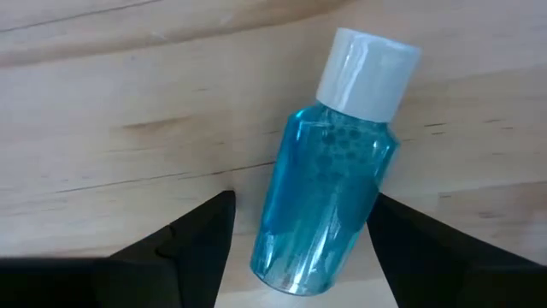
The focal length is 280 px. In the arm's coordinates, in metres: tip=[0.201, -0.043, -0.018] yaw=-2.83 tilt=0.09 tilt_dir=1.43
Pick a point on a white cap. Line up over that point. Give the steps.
White cap: pixel (371, 63)
Spot straight below the gripper: (300, 202)
Gap right in the image ≈ 0.016 m
Gap up in the image ≈ 0.054 m
Image right, in the arm's axes = (cos(yaw), sin(yaw)) = (cos(-2.83), sin(-2.83)) = (-0.952, -0.307)
Image up, in the arm's axes = (-sin(yaw), cos(yaw)) = (0.307, -0.952)
Move = gap right × image right + gap up × image up = 0.016 × (-0.952, -0.307) + 0.054 × (0.307, -0.952) = (0.001, -0.056) m
Goal = tip + move = (0.201, -0.043) + (0.001, -0.056) = (0.202, -0.099) m
Length of the move = √(0.001² + (-0.056)²) = 0.056 m
Lined up before the move (within 0.02 m)? 0.056 ≥ 0.02, so no
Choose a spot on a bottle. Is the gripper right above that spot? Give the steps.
Bottle: pixel (338, 144)
Spot straight below the gripper: (300, 202)
Gap right in the image ≈ 0.009 m
Gap up in the image ≈ 0.033 m
Image right, in the arm's axes = (cos(yaw), sin(yaw)) = (cos(-2.83), sin(-2.83)) = (-0.952, -0.307)
Image up, in the arm's axes = (-sin(yaw), cos(yaw)) = (0.307, -0.952)
Move = gap right × image right + gap up × image up = 0.009 × (-0.952, -0.307) + 0.033 × (0.307, -0.952) = (0.002, -0.034) m
Goal = tip + move = (0.201, -0.043) + (0.002, -0.034) = (0.203, -0.077) m
Length of the move = √(0.002² + (-0.034)²) = 0.034 m
Lined up (within 0.02 m)? 0.034 ≥ 0.02, so no
